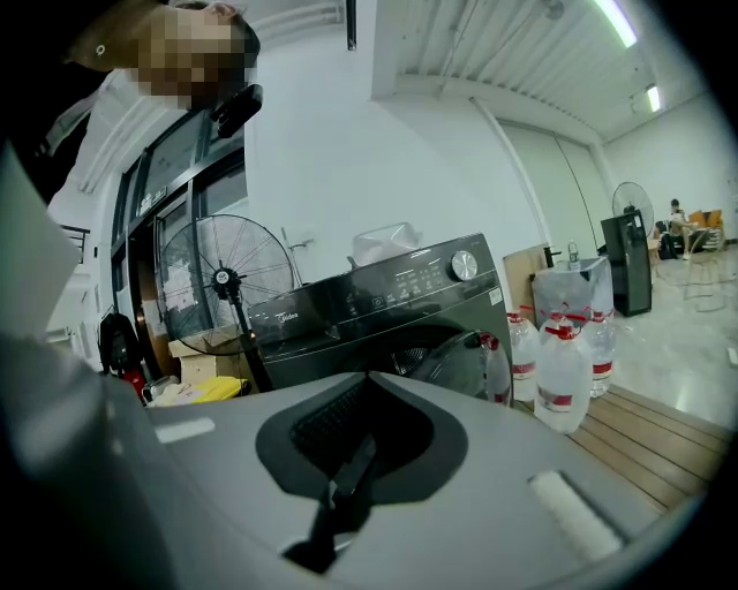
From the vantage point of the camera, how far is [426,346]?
0.349 metres

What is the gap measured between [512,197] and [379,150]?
1.173 meters

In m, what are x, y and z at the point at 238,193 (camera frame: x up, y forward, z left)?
(0.993, 1.397, 1.370)

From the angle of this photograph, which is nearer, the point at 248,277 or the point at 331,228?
the point at 248,277

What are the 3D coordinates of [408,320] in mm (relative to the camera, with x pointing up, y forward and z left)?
(-62, 340, -73)

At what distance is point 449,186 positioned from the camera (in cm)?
112.7

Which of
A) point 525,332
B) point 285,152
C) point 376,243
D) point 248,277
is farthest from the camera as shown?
point 285,152

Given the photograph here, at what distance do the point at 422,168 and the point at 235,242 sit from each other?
1.341 metres

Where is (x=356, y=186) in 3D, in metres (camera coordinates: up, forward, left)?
(0.710, 1.091, 0.104)

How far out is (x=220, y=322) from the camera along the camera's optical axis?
1.295 meters

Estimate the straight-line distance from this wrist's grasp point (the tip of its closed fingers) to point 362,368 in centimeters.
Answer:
25.8

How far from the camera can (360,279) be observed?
33.9cm

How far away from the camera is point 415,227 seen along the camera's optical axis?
3.685ft

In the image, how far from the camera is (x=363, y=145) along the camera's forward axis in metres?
1.081

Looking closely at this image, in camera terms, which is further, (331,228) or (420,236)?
(331,228)

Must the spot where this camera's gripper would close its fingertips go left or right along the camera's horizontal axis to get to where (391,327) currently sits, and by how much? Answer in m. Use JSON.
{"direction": "right", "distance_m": 0.045}

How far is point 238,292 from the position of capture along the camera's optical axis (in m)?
0.836

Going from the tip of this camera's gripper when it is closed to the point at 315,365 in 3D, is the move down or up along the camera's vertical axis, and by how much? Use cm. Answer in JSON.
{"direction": "down", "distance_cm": 10.5}

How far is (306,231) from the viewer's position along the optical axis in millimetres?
1081

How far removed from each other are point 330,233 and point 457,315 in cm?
96.7

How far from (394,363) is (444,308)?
15.4 cm

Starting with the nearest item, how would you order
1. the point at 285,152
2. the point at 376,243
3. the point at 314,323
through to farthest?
the point at 314,323, the point at 376,243, the point at 285,152

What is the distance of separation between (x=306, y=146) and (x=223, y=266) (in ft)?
3.413

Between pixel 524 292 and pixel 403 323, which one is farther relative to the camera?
pixel 524 292

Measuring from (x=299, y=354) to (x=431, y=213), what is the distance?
3.857 feet

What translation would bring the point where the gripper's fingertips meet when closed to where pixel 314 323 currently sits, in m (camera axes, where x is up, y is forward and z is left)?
(-0.014, 0.232, 0.109)

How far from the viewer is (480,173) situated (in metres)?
1.139
